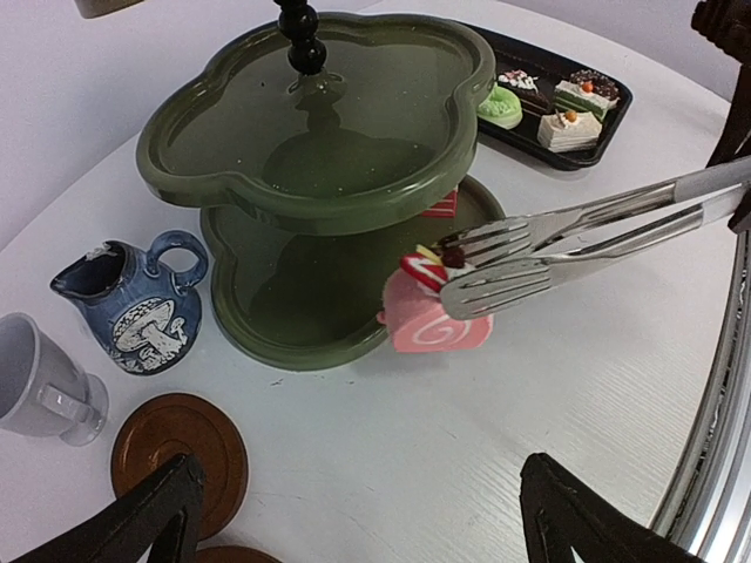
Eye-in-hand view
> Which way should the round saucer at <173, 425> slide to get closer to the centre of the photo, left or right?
right
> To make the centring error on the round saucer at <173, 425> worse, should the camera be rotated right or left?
right
